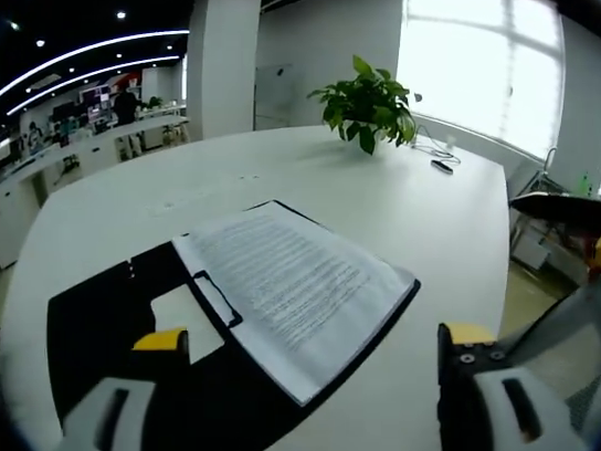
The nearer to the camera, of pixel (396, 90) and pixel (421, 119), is pixel (396, 90).
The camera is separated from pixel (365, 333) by 0.210m.
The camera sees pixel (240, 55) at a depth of 2.192m.
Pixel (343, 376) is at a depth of 0.183m.
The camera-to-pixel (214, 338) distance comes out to 0.207m.
